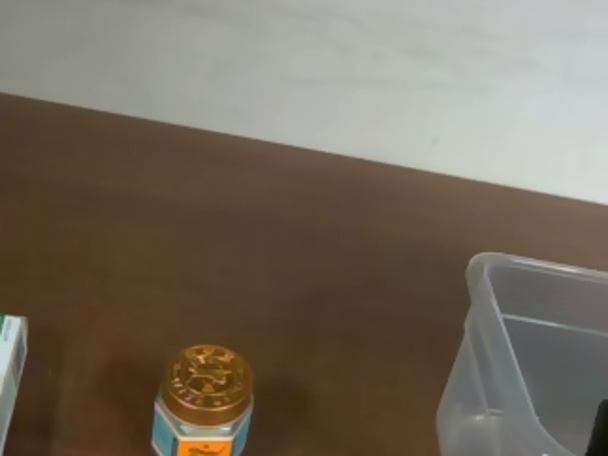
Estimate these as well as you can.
### Measured from the camera, is the small gold-lidded jar at 202,413 farther than the point at 432,61? Write 1 for yes and 0 for no.
0

### Looking at this photo, is the point at 130,436 or the point at 160,300 farther from where the picture was taken?
Of the point at 130,436 and the point at 160,300, the more remote from the camera is the point at 160,300.

### Tell me the distance from the viewpoint to the point at 160,242. Roughly is fine.
The scene depth at the point at 160,242 is 44 cm.

